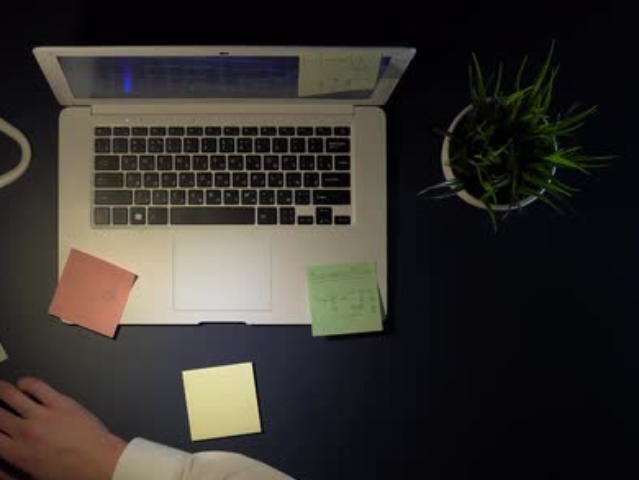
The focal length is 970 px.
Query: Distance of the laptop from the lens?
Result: ~97.0 centimeters
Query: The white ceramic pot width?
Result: ~9.9 centimeters
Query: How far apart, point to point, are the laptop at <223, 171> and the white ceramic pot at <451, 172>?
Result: ~23.2 centimeters
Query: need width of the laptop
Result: ~32.5 centimeters
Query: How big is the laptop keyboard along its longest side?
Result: ~25.6 centimeters
